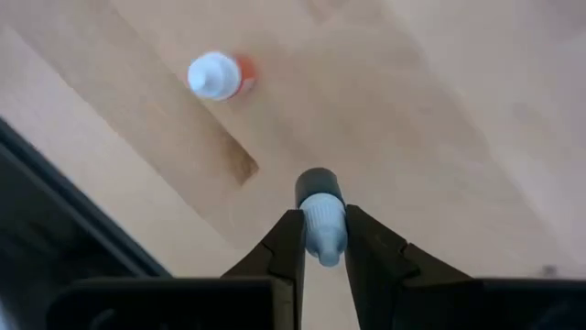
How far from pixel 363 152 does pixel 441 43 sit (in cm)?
5.9

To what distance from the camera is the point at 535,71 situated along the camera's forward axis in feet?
0.428

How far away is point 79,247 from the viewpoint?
0.177 metres

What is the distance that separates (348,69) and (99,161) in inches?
5.51

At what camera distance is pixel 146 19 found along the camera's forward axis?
0.137 m

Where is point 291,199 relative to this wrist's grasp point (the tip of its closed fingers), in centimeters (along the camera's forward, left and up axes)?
(5.0, 1.2, 0.1)

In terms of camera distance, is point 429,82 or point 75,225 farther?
point 75,225

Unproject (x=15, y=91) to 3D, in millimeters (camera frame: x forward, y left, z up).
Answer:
(153, 145, 39)

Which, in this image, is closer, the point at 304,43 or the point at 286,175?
the point at 304,43

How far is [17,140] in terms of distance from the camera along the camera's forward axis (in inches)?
6.33

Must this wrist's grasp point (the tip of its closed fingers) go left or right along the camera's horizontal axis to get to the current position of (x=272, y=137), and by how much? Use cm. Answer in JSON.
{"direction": "left", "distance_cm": 2.2}

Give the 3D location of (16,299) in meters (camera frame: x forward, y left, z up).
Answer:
(0.194, 0.183, -0.087)

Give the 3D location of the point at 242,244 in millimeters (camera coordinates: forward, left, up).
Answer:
(169, 30, -45)

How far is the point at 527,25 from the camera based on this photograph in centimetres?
12.5

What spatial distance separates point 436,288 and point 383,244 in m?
0.027

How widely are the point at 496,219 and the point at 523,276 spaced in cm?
4.0

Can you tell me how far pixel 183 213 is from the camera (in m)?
0.166

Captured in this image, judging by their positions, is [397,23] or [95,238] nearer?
[397,23]

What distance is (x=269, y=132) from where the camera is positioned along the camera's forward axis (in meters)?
0.149

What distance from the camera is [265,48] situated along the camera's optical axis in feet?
0.449

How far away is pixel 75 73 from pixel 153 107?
42mm

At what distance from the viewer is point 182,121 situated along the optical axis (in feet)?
0.494

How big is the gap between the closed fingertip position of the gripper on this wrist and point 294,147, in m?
0.051

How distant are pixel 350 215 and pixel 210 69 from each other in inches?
2.70

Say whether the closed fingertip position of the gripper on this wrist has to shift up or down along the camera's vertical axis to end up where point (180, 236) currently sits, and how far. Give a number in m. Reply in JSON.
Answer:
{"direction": "down", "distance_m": 0.022}
